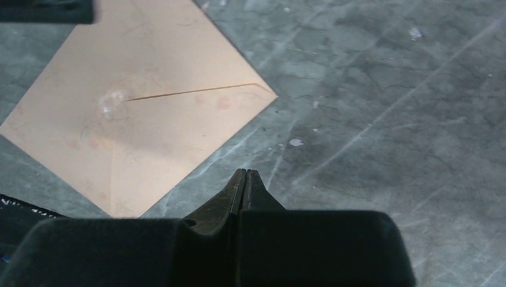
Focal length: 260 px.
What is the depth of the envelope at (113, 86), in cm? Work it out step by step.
Physical size ~ 11.3 cm
Endpoints: (69, 36), (190, 172)
Size in pixels = sqrt((190 - 69)**2 + (172 - 36)**2) = 182 px
Depth = focal length * physical size / size in pixels = 260 * 11.3 / 182 = 16.1 cm
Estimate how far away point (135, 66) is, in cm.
16.1
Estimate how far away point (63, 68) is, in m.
0.164
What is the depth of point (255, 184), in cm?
11.5
